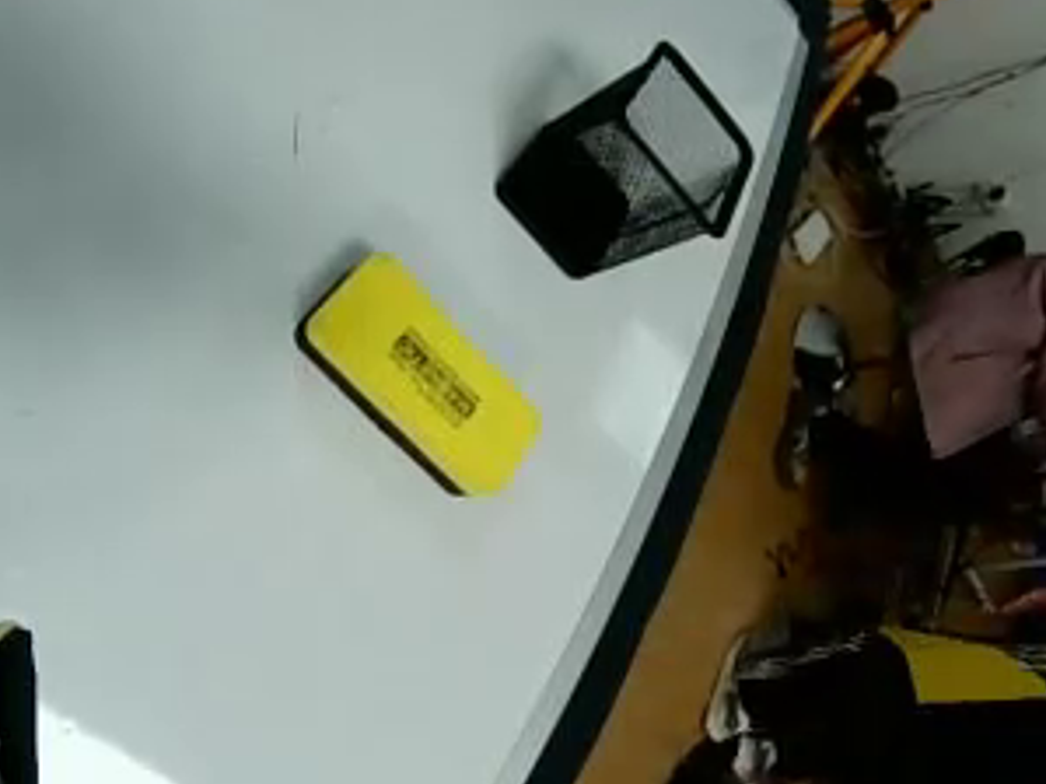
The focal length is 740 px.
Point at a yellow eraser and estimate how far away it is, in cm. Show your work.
Pixel: (379, 334)
Edges: (334, 288), (512, 466)
Apparent span = √((512 − 334)² + (466 − 288)²) = 252 px
Physical span ≈ 10.9 cm
Distance from the camera = focal length × physical span / apparent span = 740 × 10.9 / 252 = 32.0 cm
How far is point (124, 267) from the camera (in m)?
0.273
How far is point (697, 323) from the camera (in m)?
0.449
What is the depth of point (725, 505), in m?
1.606
